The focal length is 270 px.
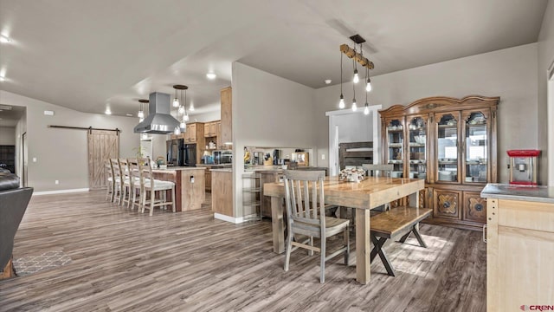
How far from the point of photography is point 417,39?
3.64 meters

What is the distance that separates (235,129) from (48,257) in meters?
2.86

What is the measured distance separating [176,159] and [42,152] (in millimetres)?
3703

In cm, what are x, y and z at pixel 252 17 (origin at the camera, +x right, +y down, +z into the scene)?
(-28, -155, 307)

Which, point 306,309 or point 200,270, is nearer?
point 306,309

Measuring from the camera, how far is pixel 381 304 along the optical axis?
2080 mm

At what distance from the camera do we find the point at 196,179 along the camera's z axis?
5918mm

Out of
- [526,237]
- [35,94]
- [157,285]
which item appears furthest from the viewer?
[35,94]

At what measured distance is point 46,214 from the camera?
536 centimetres

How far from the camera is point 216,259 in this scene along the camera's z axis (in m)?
3.00

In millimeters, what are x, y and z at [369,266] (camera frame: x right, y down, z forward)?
(821, 983, 2443)

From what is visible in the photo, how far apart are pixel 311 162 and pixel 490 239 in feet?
15.0

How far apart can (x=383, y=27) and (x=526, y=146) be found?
8.91 feet

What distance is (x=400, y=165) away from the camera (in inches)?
190

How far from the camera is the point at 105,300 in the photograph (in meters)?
2.17

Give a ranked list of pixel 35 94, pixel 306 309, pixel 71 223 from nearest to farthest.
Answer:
1. pixel 306 309
2. pixel 71 223
3. pixel 35 94

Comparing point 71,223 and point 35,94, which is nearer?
point 71,223

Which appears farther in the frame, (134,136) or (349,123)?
(134,136)

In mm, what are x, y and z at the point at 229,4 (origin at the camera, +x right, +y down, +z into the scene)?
(-484, -1550, 2814)

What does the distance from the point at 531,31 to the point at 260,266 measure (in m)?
4.36

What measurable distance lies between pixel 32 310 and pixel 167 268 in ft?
3.38

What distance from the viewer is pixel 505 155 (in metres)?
4.03

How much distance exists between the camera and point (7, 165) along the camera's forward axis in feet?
40.0
